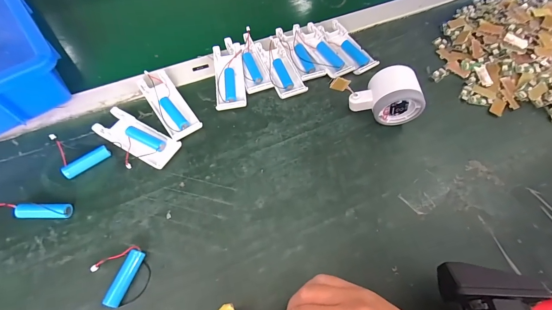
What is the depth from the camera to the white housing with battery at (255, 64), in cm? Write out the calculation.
Edges: (246, 27), (270, 88)
Physical span across the line of sight ≈ 9.6 cm
Span in the image = √((270 - 246)² + (88 - 27)²) = 66 px
Focal length ≈ 270 px
Distance from the camera = focal length · physical span / span in the image = 270 · 9.6 / 66 = 39.3 cm
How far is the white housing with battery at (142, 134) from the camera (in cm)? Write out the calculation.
Edges: (95, 123), (168, 162)
Physical span across the line of sight ≈ 10.0 cm
Span in the image = √((168 - 95)² + (162 - 123)²) = 83 px
Distance from the camera = focal length · physical span / span in the image = 270 · 10.0 / 83 = 32.5 cm
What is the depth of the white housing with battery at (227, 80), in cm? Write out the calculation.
Edges: (231, 44), (236, 108)
Physical span across the line of sight ≈ 8.9 cm
Span in the image = √((236 - 231)² + (108 - 44)²) = 64 px
Distance from the camera = focal length · physical span / span in the image = 270 · 8.9 / 64 = 37.5 cm
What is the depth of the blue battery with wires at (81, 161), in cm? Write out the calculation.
Edges: (48, 135), (111, 155)
Physical span across the line of sight ≈ 7.6 cm
Span in the image = √((111 - 48)² + (155 - 135)²) = 66 px
Distance from the camera = focal length · physical span / span in the image = 270 · 7.6 / 66 = 31.1 cm
